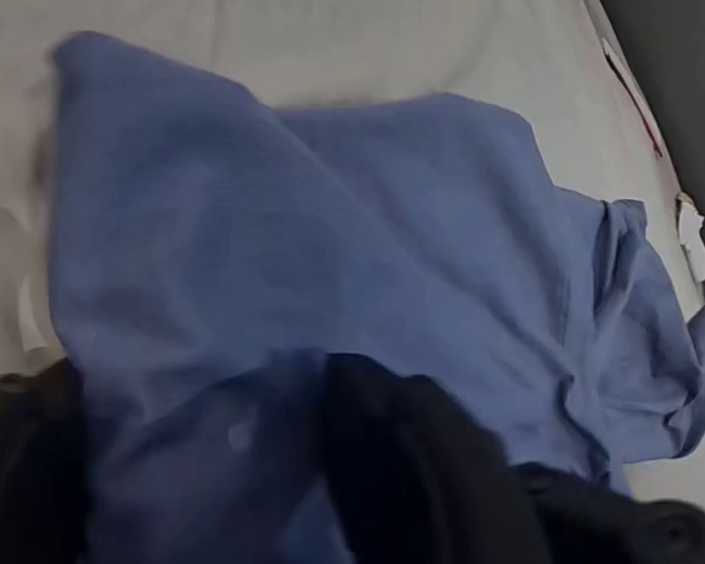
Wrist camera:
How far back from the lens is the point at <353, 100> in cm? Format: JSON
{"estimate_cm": 18.0}
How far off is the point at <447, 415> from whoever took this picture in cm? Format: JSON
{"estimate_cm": 9.1}
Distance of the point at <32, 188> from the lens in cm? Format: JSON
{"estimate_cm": 9.3}
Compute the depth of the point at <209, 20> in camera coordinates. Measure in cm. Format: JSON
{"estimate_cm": 14.0}
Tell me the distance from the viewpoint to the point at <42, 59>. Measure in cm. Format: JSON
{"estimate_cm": 9.6}
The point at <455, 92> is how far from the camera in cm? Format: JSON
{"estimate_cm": 24.3}
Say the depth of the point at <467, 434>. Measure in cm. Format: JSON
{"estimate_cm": 8.5}
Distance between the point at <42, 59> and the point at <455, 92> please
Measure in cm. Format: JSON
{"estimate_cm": 21.0}
